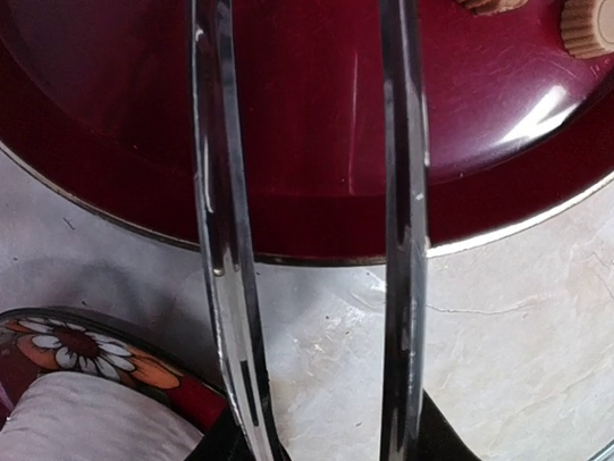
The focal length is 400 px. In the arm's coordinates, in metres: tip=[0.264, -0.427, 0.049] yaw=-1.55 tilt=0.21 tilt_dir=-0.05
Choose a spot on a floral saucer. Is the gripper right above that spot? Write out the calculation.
Floral saucer: at (73, 353)
Where the gripper would land: (325, 312)
Error right in the image ≈ -0.098 m
Error up in the image ≈ -0.018 m
Image right, in the arm's axes = (cos(yaw), sin(yaw)) = (cos(-1.55), sin(-1.55)) = (0.021, -1.000)
Image up, in the arm's axes = (-sin(yaw), cos(yaw)) = (1.000, 0.021)
Move = error right * image right + error up * image up = -0.098 * (0.021, -1.000) + (-0.018) * (1.000, 0.021) = (-0.020, 0.098) m
Target = tip + move = (0.264, -0.427) + (-0.020, 0.098) = (0.244, -0.329) m
Distance to move = sqrt((-0.020)^2 + 0.098^2) = 0.100 m
Lined up (within 0.02 m)? 0.100 >= 0.02, so no
